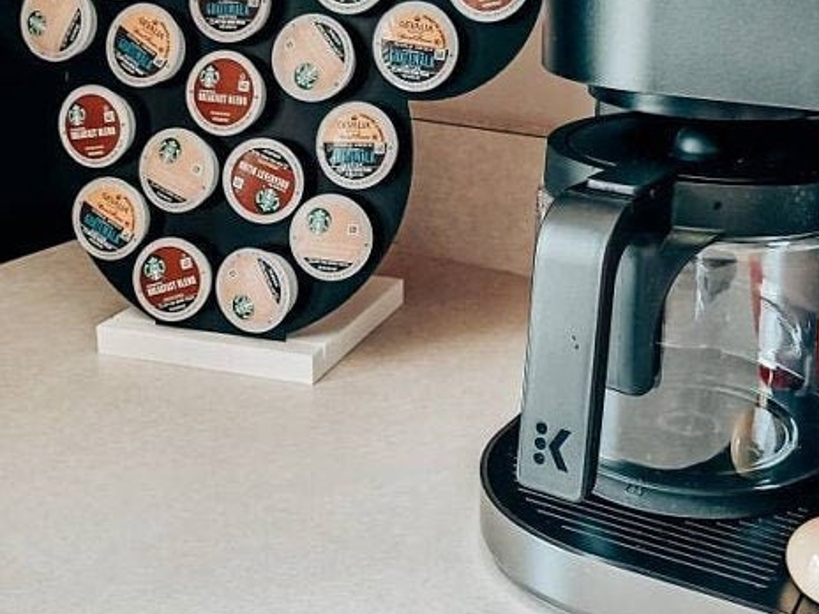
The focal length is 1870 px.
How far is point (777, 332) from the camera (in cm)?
87.1
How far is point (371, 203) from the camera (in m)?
1.006
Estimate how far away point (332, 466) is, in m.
0.901
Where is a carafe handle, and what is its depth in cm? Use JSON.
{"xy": [581, 321], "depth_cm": 73.4}
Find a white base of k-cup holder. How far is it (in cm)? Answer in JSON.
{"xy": [256, 351], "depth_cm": 99.9}
